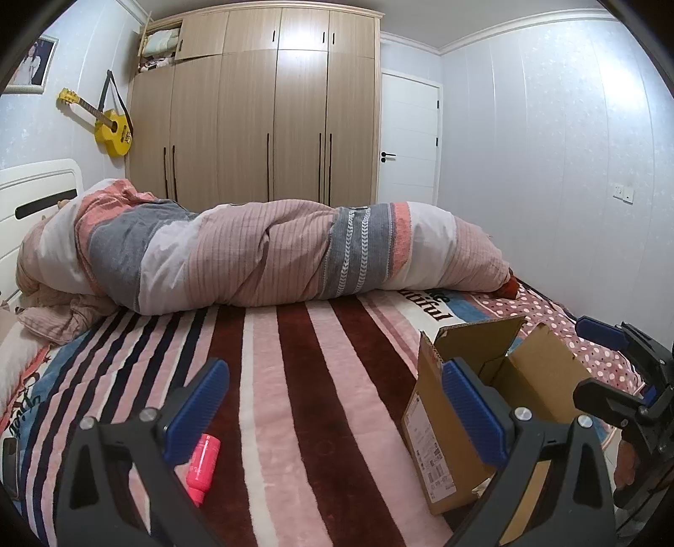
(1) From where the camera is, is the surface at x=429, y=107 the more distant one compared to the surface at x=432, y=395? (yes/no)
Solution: Yes
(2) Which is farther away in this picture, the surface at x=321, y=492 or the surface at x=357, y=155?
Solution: The surface at x=357, y=155
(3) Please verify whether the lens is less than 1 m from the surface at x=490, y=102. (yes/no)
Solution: No
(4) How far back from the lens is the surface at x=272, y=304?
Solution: 0.63 m
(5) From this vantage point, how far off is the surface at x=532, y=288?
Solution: 1.71 m
